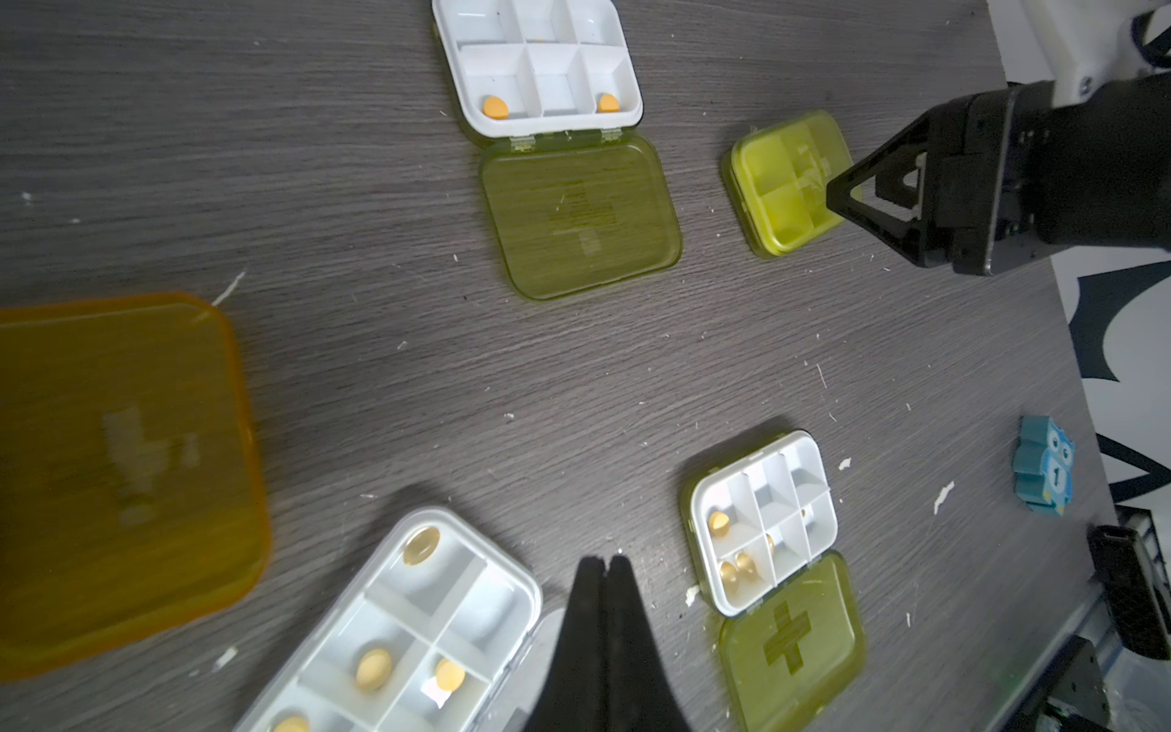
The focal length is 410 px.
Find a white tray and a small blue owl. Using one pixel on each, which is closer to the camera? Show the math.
White tray: pixel (770, 491), depth ≈ 22.4 cm
Small blue owl: pixel (1043, 461), depth ≈ 34.7 cm
Depths: 22.4 < 34.7
Closer to the camera: white tray
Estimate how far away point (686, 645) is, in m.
0.213
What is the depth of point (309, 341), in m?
0.157
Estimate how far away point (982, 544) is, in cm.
32.8
